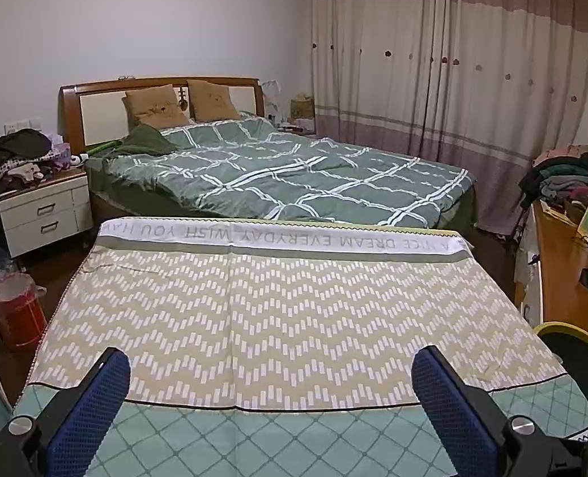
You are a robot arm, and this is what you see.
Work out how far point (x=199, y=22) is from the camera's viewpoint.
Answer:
Around 2443 mm.
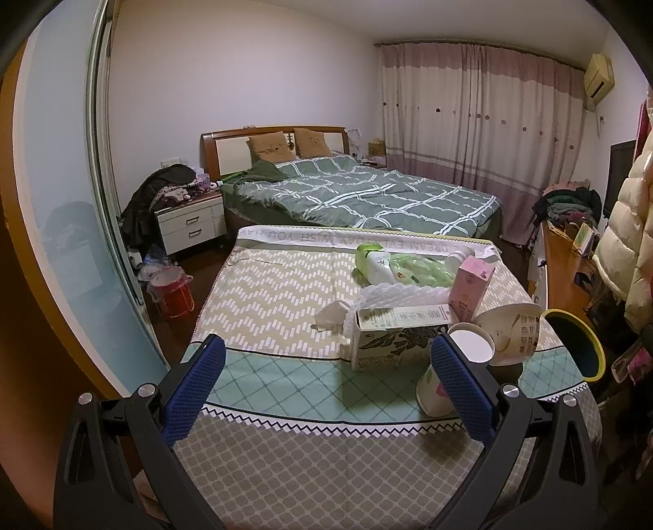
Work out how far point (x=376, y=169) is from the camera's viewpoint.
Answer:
Around 2514 mm.
